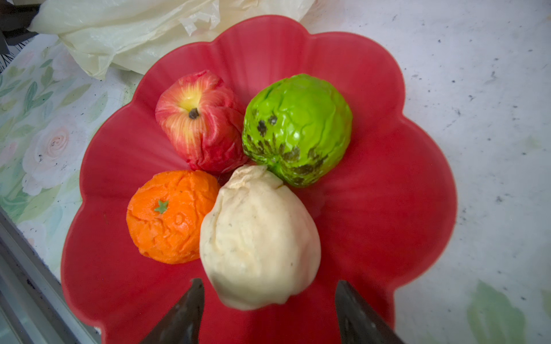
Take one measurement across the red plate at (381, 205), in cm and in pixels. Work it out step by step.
True size ≈ 25.1 cm
Edges: (80, 180), (453, 180)
Size in pixels = 453 - 80 = 373 px
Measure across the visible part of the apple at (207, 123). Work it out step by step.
True size ≈ 5.4 cm
Edges: (173, 146), (240, 102)
Size in pixels = √((240 - 173)² + (146 - 102)²) = 80 px
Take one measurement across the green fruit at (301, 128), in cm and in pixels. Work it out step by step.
True size ≈ 6.3 cm
Edges: (254, 97), (343, 155)
Size in pixels = √((343 - 254)² + (155 - 97)²) = 106 px
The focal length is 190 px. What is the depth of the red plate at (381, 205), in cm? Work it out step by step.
Depth = focal length × true size / size in pixels = 190 × 25.1 / 373 = 12.8 cm
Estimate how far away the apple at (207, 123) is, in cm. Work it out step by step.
Depth = focal length × true size / size in pixels = 190 × 5.4 / 80 = 12.8 cm
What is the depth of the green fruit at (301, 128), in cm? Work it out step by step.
Depth = focal length × true size / size in pixels = 190 × 6.3 / 106 = 11.3 cm
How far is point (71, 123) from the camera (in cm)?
27.0
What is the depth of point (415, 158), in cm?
10.5
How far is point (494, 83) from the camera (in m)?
0.15
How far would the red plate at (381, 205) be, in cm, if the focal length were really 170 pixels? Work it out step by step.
Depth = focal length × true size / size in pixels = 170 × 25.1 / 373 = 11.4 cm
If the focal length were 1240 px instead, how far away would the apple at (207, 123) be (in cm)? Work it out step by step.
Depth = focal length × true size / size in pixels = 1240 × 5.4 / 80 = 83.7 cm
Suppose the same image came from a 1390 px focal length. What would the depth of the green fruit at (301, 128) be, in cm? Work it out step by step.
Depth = focal length × true size / size in pixels = 1390 × 6.3 / 106 = 82.6 cm
